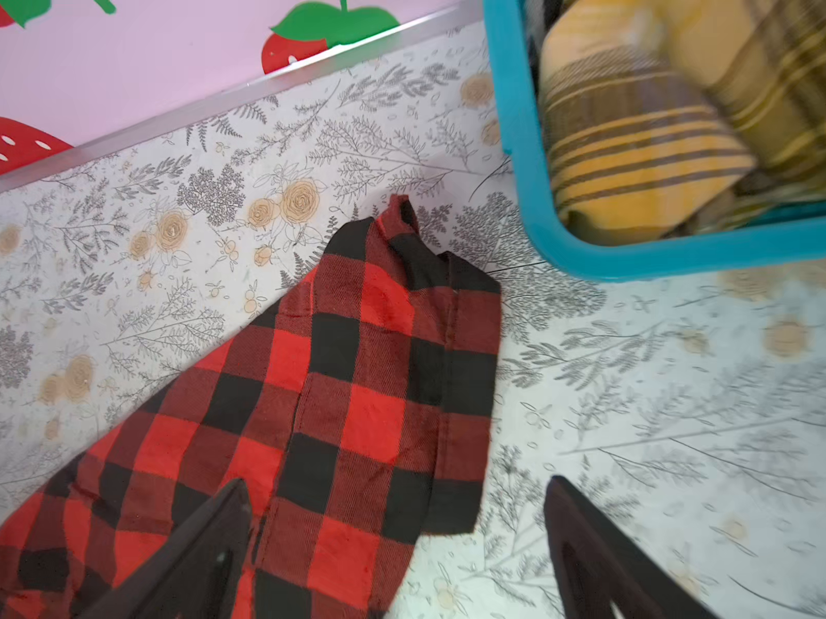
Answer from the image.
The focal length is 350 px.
Which way should the mustard plaid shirt @ [647, 145] slide to get closer to the centre of the photo, right or left?
Left.
Would the mustard plaid shirt @ [647, 145] have to move rightward in the picture to reach its centre?
No.
